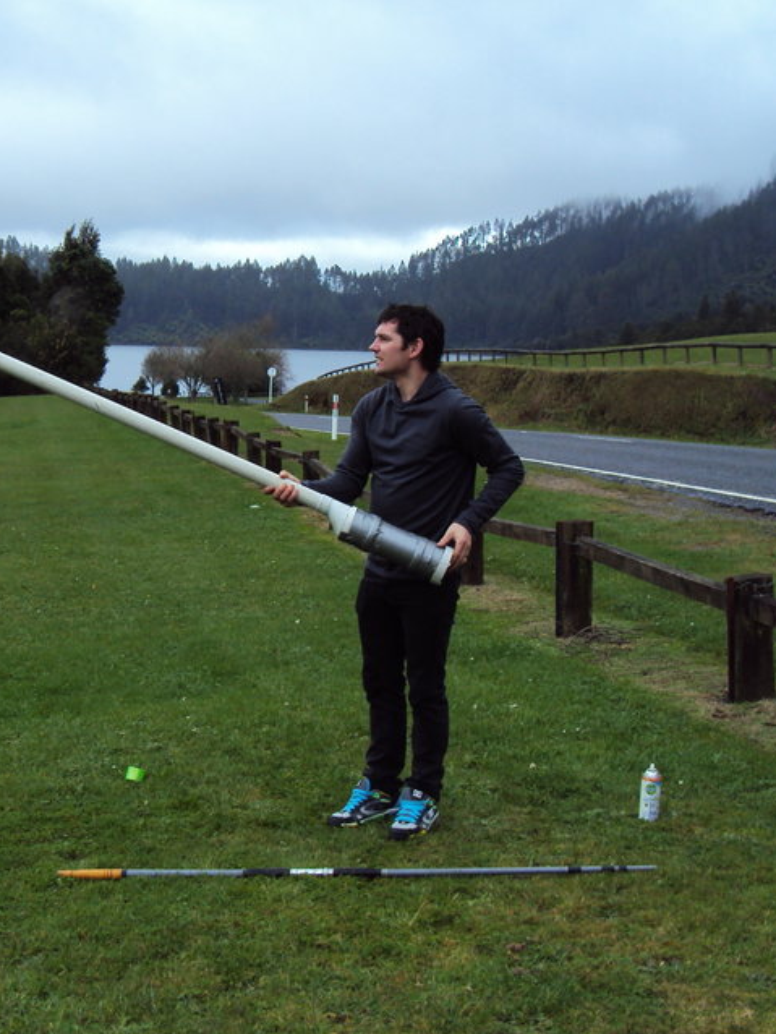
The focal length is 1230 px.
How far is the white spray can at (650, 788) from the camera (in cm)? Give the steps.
Edge pixels: (652, 762), (648, 822)
True size ≈ 27.6 cm
Size in pixels = √((652 - 648)² + (822 - 762)²) = 60 px
Distance from the camera = focal length × true size / size in pixels = 1230 × 27.6 / 60 = 565.8 cm
